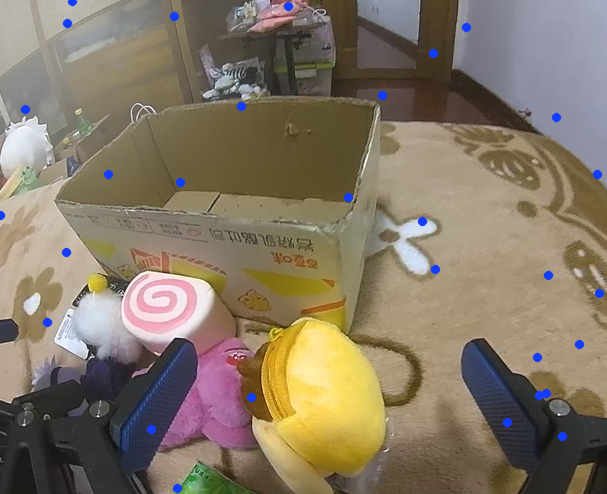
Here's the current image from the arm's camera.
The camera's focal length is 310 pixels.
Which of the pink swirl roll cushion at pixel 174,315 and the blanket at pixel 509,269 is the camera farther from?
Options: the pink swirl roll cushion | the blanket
the blanket
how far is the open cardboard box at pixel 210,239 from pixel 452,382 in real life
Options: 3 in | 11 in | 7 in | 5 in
7 in
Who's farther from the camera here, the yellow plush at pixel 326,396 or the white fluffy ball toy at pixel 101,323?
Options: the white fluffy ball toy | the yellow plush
the white fluffy ball toy
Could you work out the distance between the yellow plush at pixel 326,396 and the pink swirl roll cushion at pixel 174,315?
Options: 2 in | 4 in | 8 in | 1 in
4 in
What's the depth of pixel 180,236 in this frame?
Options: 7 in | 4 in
7 in
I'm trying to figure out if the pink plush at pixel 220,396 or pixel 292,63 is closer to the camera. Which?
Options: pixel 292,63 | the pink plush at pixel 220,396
the pink plush at pixel 220,396
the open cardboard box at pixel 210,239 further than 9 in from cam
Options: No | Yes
No
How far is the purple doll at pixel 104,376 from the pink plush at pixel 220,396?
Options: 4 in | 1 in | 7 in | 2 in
4 in
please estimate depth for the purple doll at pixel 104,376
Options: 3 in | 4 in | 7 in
7 in
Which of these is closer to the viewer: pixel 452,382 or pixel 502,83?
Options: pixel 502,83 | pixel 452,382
pixel 452,382
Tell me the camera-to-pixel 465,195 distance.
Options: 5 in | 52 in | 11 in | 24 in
11 in
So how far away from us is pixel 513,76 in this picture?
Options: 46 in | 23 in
46 in
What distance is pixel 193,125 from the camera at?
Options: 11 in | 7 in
11 in
